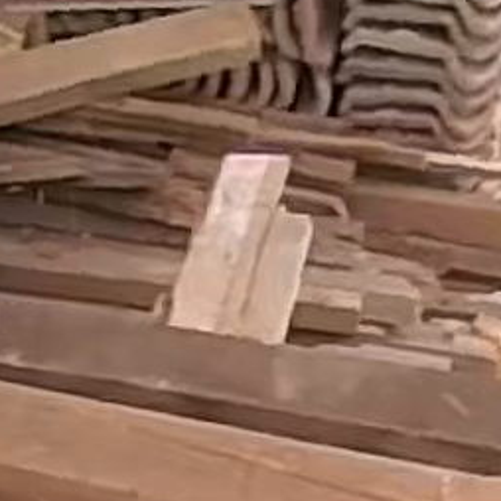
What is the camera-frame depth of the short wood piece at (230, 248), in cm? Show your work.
Opposite edges: (270, 154), (224, 335)
True size parallel to the image plane ~ 14.2 cm
Size in pixels = sqrt((270 - 224)**2 + (335 - 154)**2) = 187 px
Focal length ~ 1250 px
Depth = focal length * true size / size in pixels = 1250 * 14.2 / 187 = 94.9 cm
